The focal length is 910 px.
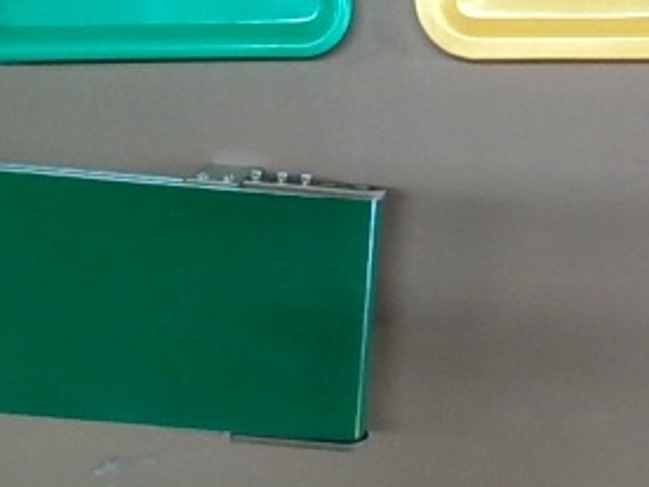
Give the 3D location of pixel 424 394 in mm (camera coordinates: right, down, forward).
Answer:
(69, 102, 621)

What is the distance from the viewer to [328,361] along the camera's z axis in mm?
555

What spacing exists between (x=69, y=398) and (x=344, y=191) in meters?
0.21

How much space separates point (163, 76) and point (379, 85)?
0.14 metres

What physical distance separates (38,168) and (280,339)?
0.574 ft

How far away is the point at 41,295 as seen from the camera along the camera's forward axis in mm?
570

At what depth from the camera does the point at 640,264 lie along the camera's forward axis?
1.894 ft

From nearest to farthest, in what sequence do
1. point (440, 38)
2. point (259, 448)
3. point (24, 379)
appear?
point (440, 38) → point (24, 379) → point (259, 448)

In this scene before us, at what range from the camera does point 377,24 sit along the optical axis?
570mm

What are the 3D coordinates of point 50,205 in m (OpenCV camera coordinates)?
(-0.155, -0.023, 0.557)

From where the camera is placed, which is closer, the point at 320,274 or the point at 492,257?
the point at 320,274

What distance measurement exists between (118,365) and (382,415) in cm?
17.6

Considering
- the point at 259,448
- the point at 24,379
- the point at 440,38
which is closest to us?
the point at 440,38

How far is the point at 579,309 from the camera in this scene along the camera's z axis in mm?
591

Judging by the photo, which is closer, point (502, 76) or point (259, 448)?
point (502, 76)

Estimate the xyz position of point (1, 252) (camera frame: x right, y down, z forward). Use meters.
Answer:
(-0.185, 0.004, 0.568)

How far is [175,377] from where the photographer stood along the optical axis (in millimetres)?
568

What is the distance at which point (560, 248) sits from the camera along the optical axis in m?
0.58

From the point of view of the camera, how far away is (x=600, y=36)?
53.0 cm

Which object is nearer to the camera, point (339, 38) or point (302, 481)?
point (339, 38)

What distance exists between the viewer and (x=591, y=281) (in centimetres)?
58.5

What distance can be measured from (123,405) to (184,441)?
9.2cm

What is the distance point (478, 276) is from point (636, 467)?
174 mm
